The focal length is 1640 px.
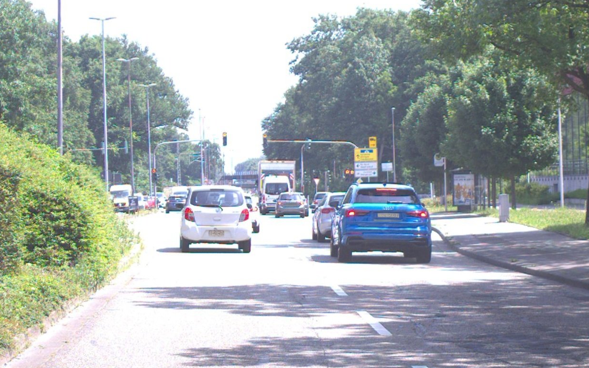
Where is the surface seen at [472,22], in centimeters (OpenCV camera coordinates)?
(441, -397, 4092)

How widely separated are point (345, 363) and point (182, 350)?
1.67 m

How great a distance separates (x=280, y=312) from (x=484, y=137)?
61265mm

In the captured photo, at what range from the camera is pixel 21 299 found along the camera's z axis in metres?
16.5

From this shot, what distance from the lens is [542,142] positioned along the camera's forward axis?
253 feet

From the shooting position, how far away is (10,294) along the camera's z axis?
1685 cm

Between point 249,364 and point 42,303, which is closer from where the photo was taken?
point 249,364

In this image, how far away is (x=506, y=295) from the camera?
887 inches

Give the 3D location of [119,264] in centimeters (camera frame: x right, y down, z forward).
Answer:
(-263, 121, 2462)

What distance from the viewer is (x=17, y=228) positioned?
60.5 ft

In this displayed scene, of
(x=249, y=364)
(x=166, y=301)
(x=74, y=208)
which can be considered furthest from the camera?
(x=74, y=208)

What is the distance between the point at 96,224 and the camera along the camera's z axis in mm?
23438

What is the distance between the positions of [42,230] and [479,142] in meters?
57.9

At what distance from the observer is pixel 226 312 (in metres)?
19.1

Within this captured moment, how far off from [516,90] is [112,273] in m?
57.9

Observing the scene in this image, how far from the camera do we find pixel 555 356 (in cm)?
1455

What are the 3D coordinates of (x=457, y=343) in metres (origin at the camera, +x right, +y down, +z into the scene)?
(1.56, 1.52, 15.76)

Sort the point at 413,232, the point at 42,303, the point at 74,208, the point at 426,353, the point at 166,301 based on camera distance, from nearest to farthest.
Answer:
the point at 426,353, the point at 42,303, the point at 166,301, the point at 74,208, the point at 413,232

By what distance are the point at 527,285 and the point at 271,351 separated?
10.7 m

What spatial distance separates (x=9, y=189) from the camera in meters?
18.3

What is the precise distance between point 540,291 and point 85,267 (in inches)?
255

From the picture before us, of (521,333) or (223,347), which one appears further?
(521,333)

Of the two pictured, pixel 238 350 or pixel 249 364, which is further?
pixel 238 350
